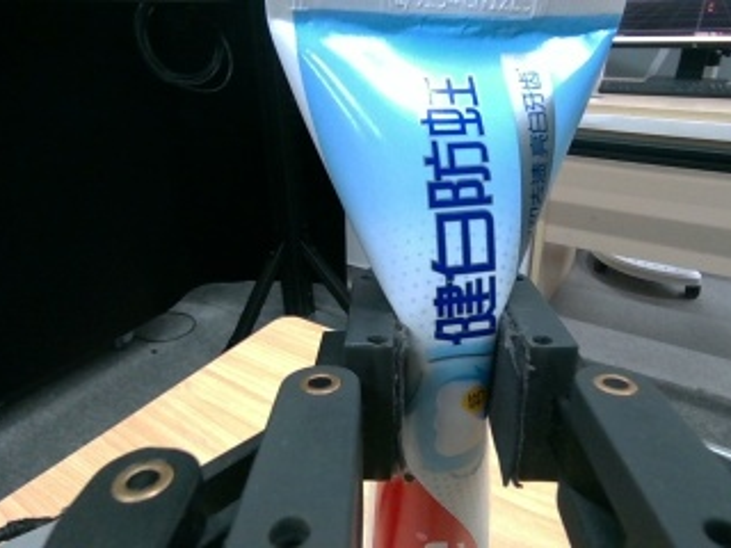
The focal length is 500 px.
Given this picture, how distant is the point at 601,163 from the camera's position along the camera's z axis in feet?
4.358

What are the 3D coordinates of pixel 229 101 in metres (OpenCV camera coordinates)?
(-0.422, -0.539, 1.573)

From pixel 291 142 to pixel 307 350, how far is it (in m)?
1.039

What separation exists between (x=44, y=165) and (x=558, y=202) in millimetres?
1358

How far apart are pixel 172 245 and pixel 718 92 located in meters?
1.652

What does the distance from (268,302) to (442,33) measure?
6.086 feet

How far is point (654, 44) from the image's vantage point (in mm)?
1475

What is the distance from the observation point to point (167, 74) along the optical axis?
1.360 meters

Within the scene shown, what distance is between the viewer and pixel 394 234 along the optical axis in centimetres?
8.1

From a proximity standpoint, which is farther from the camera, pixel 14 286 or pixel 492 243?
pixel 14 286

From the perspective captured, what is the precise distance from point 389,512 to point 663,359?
1662mm

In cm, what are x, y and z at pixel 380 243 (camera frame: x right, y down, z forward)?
(0.3, -0.5, 8.3)

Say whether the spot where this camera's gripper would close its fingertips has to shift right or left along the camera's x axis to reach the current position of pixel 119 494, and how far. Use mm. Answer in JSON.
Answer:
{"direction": "left", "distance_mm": 42}

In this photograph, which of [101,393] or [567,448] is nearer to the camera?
[567,448]

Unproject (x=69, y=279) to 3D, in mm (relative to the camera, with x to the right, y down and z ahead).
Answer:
(-786, 15, 1364)

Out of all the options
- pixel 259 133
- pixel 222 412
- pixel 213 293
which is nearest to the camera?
pixel 222 412

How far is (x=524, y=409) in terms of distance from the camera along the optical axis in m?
0.076

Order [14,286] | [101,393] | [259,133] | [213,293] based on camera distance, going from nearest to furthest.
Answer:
[14,286]
[101,393]
[259,133]
[213,293]

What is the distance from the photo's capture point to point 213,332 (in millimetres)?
1715

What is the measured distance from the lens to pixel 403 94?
0.252 feet

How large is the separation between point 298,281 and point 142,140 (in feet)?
2.053

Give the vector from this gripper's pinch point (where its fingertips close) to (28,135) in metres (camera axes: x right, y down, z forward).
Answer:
(-0.782, -0.322, 1.060)

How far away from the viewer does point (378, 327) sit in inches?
3.18

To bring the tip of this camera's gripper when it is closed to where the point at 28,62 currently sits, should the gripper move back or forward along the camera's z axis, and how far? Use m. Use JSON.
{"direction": "forward", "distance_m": 1.017}

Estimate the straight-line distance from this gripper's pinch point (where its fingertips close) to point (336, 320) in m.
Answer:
1.695

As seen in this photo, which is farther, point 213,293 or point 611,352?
point 213,293

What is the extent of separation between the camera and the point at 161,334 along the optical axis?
1.708 metres
